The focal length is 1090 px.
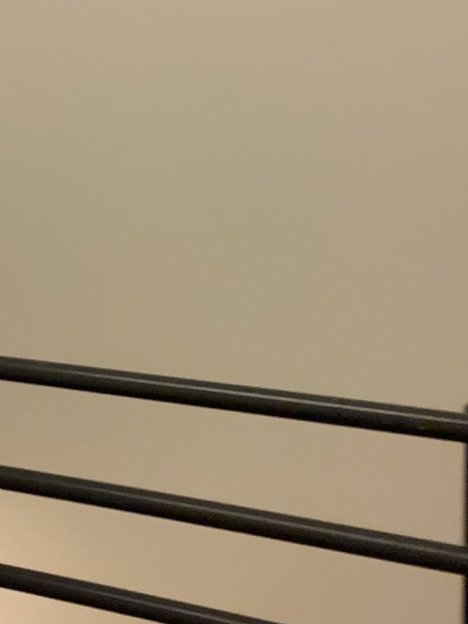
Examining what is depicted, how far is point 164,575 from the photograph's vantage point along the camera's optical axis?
10.5 ft

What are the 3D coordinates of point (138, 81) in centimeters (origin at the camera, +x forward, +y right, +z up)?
(260, -23, 56)

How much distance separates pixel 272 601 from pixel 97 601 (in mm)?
1616

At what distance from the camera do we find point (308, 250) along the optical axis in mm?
2638

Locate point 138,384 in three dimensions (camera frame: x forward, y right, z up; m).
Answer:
(1.37, -0.12, -0.09)

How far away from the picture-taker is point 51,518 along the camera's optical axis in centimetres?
330

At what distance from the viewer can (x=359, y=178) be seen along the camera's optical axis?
251 cm

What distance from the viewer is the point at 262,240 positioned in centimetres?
267

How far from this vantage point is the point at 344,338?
2.70 metres

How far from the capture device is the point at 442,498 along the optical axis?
2827 millimetres

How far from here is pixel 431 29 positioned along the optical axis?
2.31 m

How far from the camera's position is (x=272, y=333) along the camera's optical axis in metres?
2.76

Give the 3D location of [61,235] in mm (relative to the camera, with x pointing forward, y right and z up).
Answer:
(2870, -460, 204)
